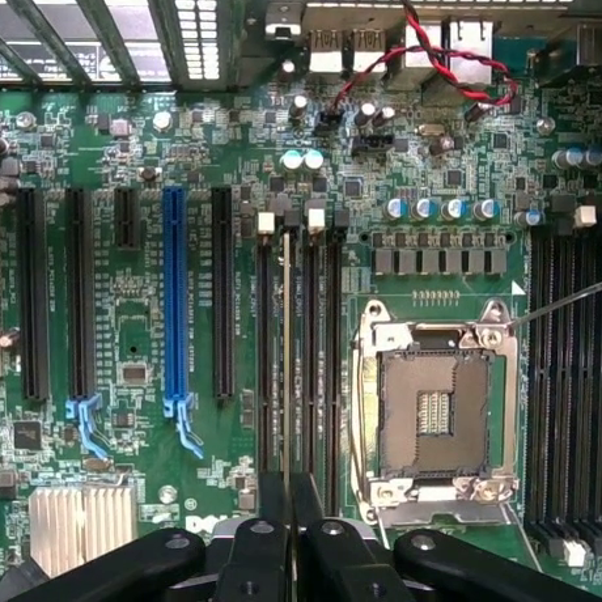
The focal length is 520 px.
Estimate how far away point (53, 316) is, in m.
0.23
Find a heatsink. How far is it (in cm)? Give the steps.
Location: (79, 522)
Endpoints: (31, 533), (135, 529)
Apparent span = sqrt((135 - 31)^2 + (533 - 529)^2) = 104 px
Physical span: about 4.5 cm
Distance = focal length * physical span / apparent span = 520 * 4.5 / 104 = 22.5 cm
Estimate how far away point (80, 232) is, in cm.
22.1
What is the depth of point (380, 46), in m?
0.21
